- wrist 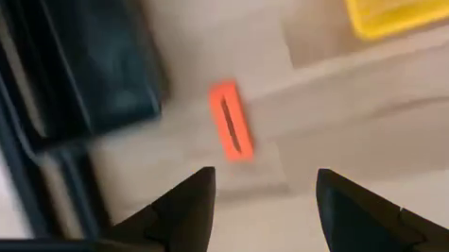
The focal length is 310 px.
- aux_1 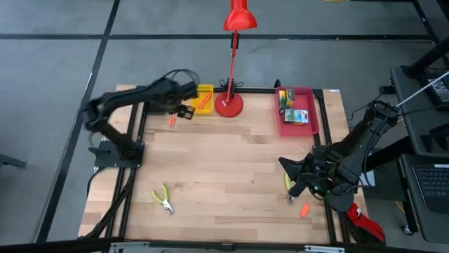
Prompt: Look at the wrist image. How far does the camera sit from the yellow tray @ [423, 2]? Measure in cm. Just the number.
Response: 19.2

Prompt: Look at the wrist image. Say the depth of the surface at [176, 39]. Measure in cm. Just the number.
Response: 24.0

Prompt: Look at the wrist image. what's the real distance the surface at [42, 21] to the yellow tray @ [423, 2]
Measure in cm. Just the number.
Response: 28.7

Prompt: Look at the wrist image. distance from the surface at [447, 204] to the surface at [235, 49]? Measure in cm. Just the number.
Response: 18.8

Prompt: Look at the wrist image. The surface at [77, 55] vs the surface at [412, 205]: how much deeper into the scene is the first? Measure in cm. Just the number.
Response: 4.7

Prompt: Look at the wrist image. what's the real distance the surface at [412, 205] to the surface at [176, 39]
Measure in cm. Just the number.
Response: 21.5

